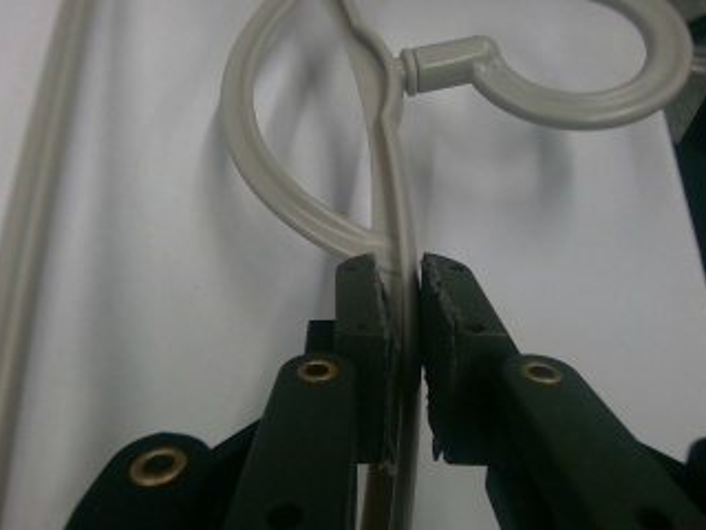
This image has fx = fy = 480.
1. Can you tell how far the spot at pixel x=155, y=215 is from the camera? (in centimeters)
15.2 cm
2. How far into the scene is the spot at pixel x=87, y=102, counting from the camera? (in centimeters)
17.2 cm
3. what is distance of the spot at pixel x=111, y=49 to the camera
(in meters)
0.186 m
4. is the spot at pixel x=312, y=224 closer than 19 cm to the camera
yes
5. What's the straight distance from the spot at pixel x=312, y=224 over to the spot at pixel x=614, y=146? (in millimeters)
133 mm
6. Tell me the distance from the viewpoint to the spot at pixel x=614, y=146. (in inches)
7.0 in
